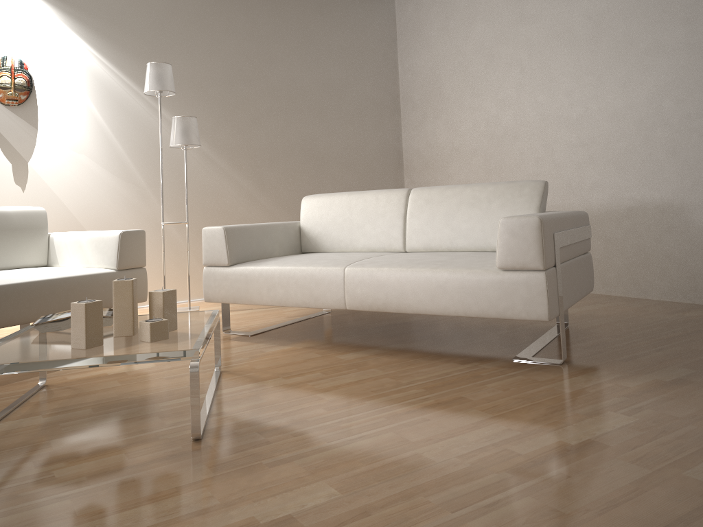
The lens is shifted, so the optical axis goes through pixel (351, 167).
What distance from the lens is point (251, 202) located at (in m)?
4.88

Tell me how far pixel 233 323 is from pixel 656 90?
292 centimetres

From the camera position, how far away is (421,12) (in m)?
5.55

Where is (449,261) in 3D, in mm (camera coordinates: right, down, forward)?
(413, 399, 2536)

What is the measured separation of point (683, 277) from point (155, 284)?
11.5 feet

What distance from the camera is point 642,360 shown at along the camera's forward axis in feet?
7.61

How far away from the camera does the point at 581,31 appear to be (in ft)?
13.5

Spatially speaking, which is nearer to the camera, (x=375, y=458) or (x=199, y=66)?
(x=375, y=458)

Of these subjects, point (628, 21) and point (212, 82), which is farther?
point (212, 82)

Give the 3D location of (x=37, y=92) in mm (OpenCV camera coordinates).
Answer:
(-2139, -512, 4095)

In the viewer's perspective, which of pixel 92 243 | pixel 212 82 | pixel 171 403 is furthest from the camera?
pixel 212 82

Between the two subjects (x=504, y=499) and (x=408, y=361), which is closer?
(x=504, y=499)

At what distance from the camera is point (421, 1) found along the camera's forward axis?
5554 mm

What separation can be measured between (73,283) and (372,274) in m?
1.46

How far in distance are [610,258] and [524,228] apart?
6.60 ft

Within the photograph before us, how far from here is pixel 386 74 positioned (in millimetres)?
5754

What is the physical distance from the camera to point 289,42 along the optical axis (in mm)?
5199

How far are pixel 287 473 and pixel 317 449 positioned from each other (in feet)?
0.50

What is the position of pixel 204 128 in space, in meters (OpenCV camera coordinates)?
(-1.15, -0.30, 4.72)

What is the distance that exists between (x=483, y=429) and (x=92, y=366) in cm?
111

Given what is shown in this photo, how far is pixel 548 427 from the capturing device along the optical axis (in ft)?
5.48

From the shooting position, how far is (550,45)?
171 inches

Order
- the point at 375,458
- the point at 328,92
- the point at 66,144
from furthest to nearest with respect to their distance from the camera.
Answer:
the point at 328,92, the point at 66,144, the point at 375,458
